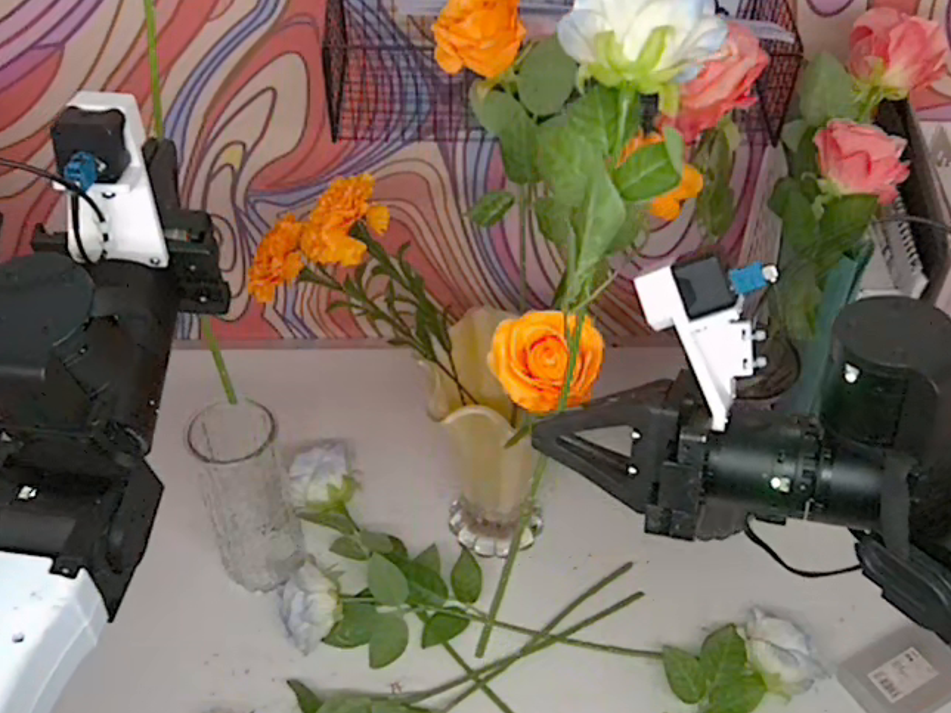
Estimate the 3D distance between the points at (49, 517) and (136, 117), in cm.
21.3
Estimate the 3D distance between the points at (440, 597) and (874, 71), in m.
0.574
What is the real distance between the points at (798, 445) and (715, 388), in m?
0.052
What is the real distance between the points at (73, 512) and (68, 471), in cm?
4.6
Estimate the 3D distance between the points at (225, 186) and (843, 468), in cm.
76.4
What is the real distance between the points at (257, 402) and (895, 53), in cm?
58.0
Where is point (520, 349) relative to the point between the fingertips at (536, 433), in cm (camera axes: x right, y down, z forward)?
-0.8, -5.3, 4.0
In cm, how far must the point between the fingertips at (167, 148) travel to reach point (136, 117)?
10.3
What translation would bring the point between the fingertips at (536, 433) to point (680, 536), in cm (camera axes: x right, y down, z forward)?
7.2, 5.5, -6.0
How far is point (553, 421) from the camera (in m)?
0.617
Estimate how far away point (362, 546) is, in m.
1.013
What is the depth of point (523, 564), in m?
1.039
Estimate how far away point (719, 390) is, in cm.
57.6
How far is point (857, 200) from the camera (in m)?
0.836
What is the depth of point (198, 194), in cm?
112.2
